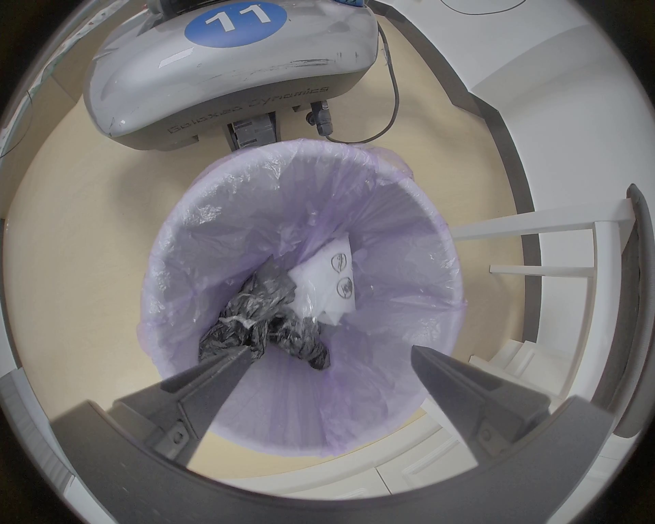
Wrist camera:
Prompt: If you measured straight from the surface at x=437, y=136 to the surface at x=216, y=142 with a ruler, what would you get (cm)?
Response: Approx. 63.0 centimetres.

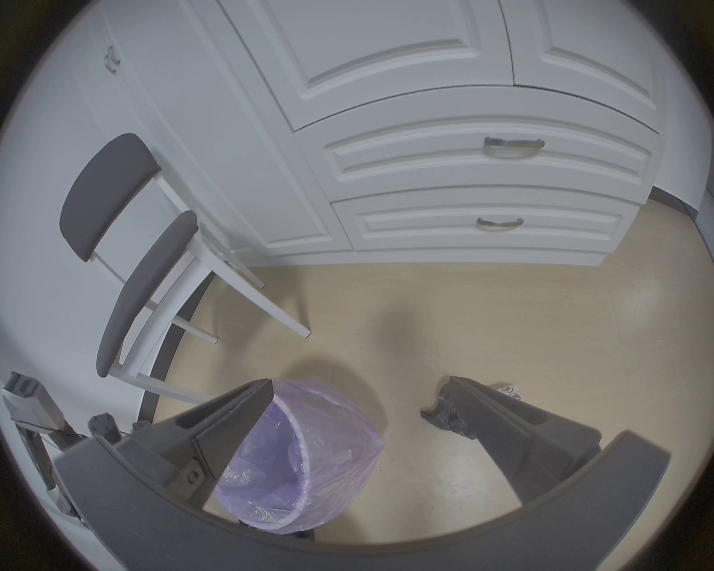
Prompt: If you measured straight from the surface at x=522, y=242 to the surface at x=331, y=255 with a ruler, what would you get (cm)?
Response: Approx. 58.2 centimetres.

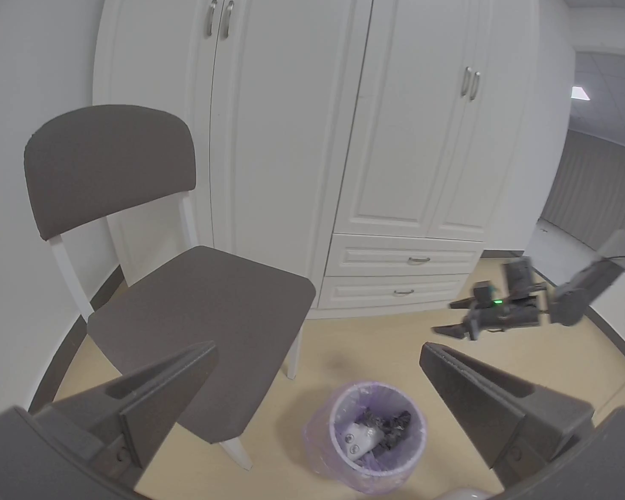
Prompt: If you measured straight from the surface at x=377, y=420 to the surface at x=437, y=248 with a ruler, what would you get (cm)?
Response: Approx. 69.7 centimetres.

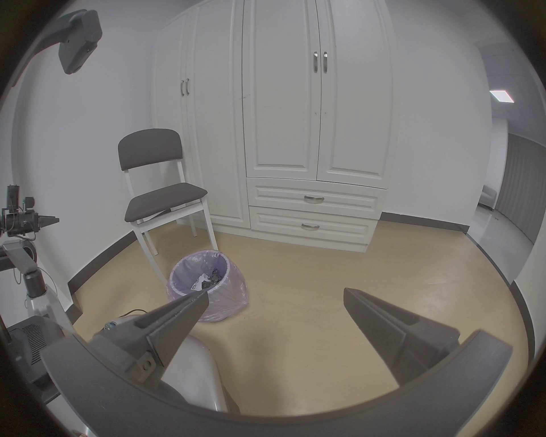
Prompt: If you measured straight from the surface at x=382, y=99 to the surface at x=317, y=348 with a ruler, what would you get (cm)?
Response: Approx. 109.6 centimetres.

